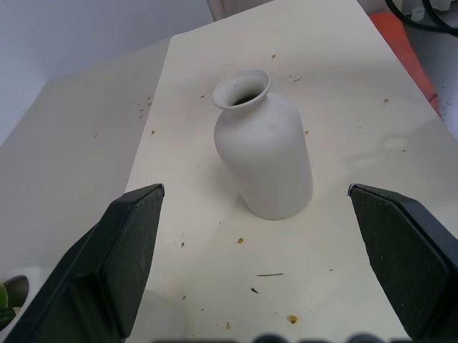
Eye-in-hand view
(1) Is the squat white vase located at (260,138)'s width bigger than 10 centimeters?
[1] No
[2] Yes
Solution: 1
